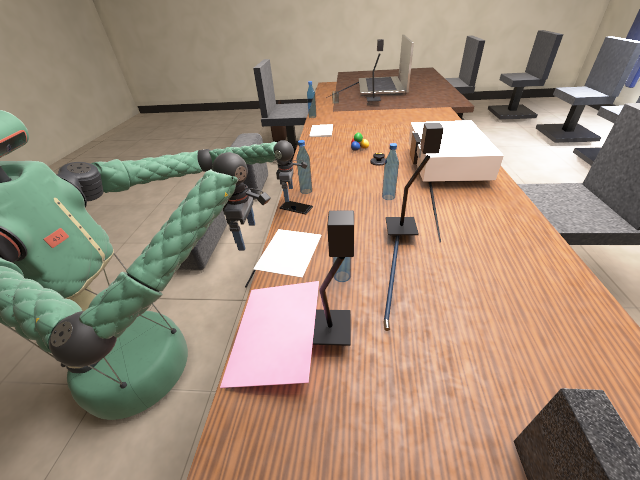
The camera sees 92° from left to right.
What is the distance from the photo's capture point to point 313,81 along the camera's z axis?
5203 mm

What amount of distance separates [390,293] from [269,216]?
6.397 feet

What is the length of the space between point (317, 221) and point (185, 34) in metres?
5.187

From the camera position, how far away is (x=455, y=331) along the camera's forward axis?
0.925 m

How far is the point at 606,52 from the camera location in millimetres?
3282

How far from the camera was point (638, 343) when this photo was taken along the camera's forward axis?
86.2 centimetres

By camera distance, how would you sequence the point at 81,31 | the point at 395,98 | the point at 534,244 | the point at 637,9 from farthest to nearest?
the point at 81,31 → the point at 637,9 → the point at 395,98 → the point at 534,244

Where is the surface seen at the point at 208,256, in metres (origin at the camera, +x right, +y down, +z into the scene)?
(-0.844, 0.125, 2.338)

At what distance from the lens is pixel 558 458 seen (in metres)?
0.547

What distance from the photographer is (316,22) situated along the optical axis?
4.686m

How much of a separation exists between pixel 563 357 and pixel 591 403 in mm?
387

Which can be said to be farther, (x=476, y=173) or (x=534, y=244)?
(x=476, y=173)

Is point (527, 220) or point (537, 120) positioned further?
point (537, 120)

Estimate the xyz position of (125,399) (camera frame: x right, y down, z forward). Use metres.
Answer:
(-0.893, 0.733, 1.419)

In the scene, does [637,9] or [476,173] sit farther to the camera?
[637,9]

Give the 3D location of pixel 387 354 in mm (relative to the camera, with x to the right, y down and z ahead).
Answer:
(192, 326, 880)

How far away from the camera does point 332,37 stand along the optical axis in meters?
4.791

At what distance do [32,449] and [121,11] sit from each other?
588.1cm

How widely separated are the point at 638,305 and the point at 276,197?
2.754 metres

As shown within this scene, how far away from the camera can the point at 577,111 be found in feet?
11.522

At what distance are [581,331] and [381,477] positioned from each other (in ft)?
2.351

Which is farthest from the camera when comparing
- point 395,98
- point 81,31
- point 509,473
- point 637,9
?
point 81,31

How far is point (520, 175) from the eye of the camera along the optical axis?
312.1cm
